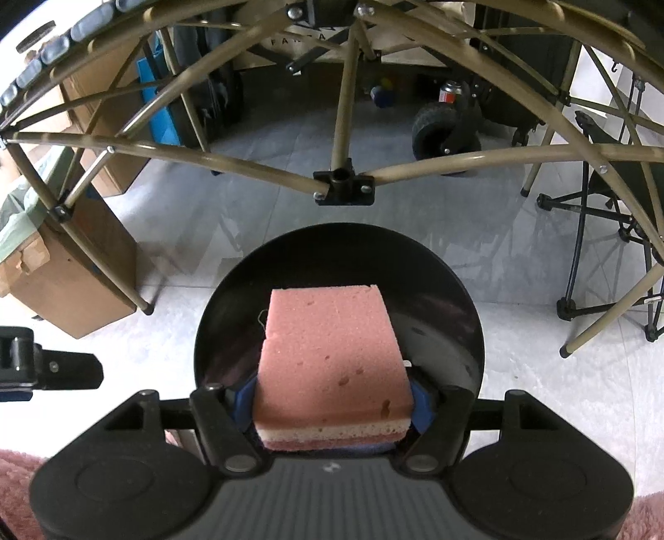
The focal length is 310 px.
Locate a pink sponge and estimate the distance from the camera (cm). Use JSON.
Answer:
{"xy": [330, 357], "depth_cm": 13.3}

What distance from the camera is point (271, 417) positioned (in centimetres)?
10.7

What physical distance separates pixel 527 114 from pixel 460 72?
318mm

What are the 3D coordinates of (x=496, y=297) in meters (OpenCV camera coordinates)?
(0.306, -0.003, 0.524)

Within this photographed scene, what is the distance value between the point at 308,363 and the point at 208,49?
72.5 cm

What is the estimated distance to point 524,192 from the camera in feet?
2.10

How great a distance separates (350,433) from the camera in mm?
111

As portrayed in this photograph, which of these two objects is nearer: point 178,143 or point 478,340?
point 478,340

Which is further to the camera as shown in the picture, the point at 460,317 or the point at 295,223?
the point at 295,223

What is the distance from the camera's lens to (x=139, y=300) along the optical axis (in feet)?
1.71

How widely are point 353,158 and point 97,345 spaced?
0.77m

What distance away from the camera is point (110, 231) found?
533 millimetres

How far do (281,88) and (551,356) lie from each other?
1.26m

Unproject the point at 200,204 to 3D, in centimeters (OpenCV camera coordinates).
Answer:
(-33.4, -23.6, 70.0)

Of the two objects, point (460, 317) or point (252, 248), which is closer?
point (460, 317)

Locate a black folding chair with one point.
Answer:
(614, 208)

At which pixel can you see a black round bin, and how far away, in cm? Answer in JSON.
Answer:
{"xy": [448, 291], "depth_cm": 24.6}

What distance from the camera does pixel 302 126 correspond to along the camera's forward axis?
2.752ft

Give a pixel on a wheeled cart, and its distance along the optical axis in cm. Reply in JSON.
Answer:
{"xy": [448, 129], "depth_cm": 57.8}

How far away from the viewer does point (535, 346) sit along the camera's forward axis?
0.47 meters

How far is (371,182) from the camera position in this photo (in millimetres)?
231
